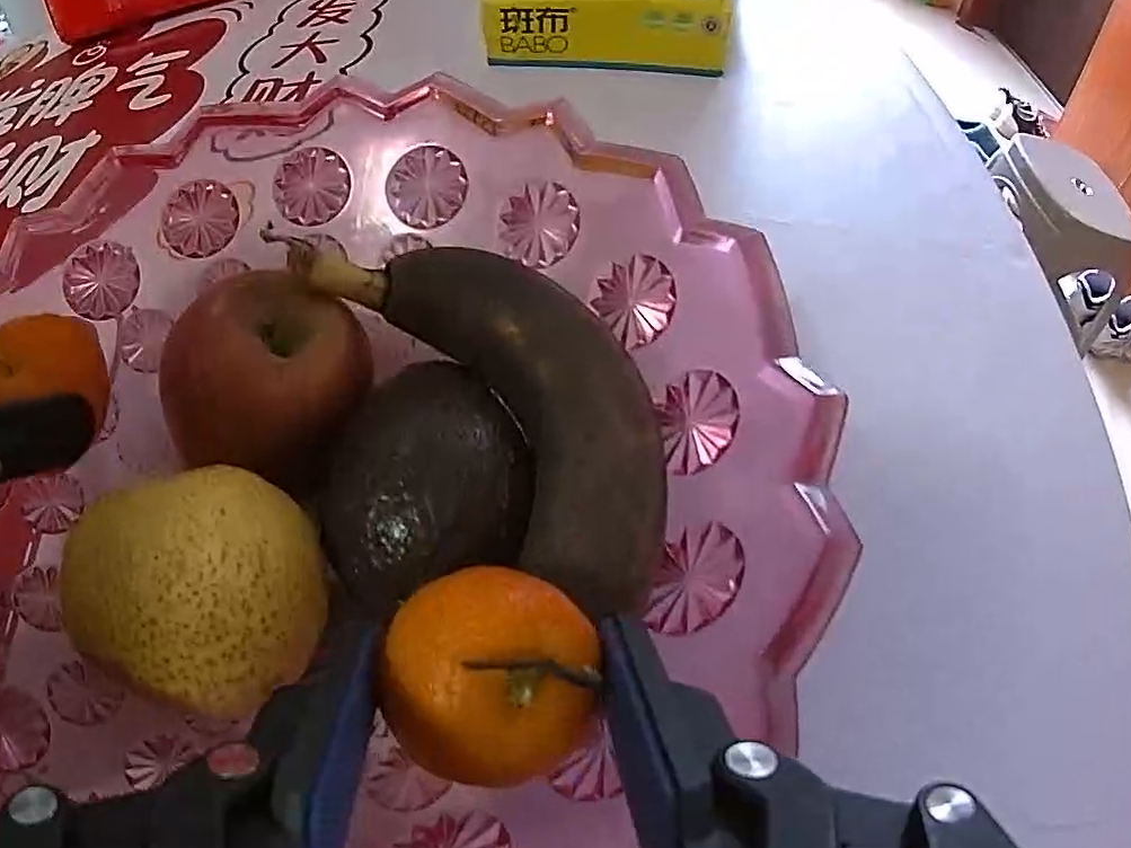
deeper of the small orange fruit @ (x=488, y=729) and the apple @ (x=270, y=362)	the apple
